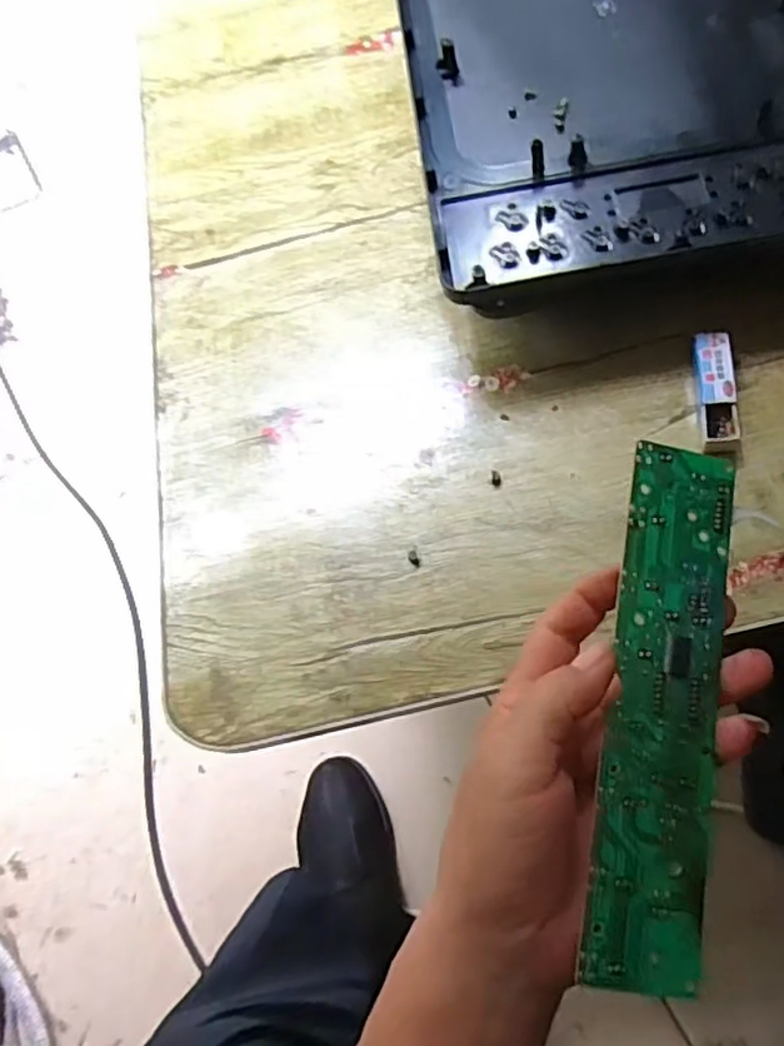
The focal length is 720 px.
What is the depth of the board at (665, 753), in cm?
28.5
